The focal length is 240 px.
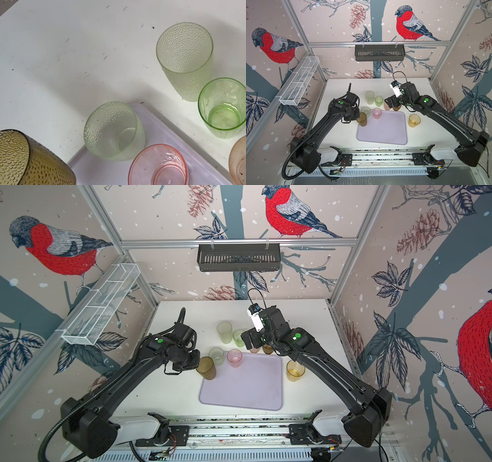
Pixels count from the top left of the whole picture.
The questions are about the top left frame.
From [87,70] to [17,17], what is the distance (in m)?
0.234

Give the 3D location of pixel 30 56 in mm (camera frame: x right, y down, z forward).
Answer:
(-172, -68, 571)

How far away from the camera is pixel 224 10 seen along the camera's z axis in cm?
45.1

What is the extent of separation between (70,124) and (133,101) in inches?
4.48

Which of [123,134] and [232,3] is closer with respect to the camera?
[123,134]

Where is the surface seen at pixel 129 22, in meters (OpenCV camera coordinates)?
(0.017, -0.136, 0.521)

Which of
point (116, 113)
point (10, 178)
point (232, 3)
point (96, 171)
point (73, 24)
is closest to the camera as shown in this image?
point (10, 178)

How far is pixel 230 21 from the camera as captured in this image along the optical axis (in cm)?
43.5

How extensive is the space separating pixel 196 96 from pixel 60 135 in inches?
9.53

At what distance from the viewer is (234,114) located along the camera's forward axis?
0.358m

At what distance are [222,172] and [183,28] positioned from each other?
0.211 m

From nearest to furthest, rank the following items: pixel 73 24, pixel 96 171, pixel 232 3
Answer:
pixel 96 171, pixel 232 3, pixel 73 24

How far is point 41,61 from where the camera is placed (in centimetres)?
55.6

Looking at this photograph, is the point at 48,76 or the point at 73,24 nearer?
the point at 48,76

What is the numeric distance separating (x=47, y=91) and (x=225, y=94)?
1.096ft

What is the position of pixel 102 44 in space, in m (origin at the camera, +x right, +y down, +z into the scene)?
(-0.033, -0.090, 0.521)

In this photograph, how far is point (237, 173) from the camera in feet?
1.056

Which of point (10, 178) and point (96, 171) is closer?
point (10, 178)

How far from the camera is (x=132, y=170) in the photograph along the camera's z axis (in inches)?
12.43

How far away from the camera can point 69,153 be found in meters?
0.449

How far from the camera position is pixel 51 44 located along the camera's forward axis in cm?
56.6

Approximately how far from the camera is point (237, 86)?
0.310m

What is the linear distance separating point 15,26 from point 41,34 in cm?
7.3
